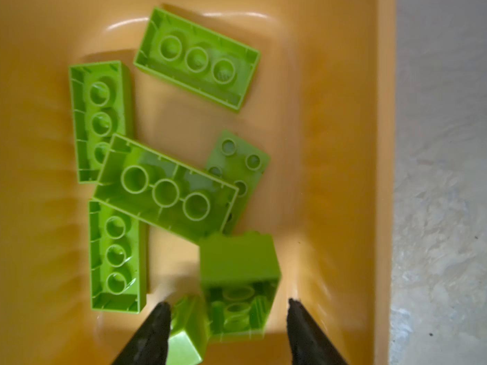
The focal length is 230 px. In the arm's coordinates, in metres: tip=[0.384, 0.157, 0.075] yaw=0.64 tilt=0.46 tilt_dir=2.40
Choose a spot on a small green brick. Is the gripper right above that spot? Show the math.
Small green brick: at (238, 269)
Going straight down, the gripper lands at: (227, 313)
Offset right in the image: about 0.004 m
Offset up in the image: about 0.019 m
Image right, in the arm's axes = (cos(yaw), sin(yaw)) = (cos(0.64), sin(0.64)) = (0.802, 0.597)
Image up, in the arm's axes = (-sin(yaw), cos(yaw)) = (-0.597, 0.802)
Move = offset right * image right + offset up * image up = 0.004 * (0.802, 0.597) + 0.019 * (-0.597, 0.802) = (-0.008, 0.018) m
Goal = tip + move = (0.384, 0.157) + (-0.008, 0.018) = (0.376, 0.175) m
Length of the move = sqrt((-0.008)^2 + 0.018^2) = 0.01970 m
Lined up (within 0.02 m)? 0.01970 < 0.02, so yes
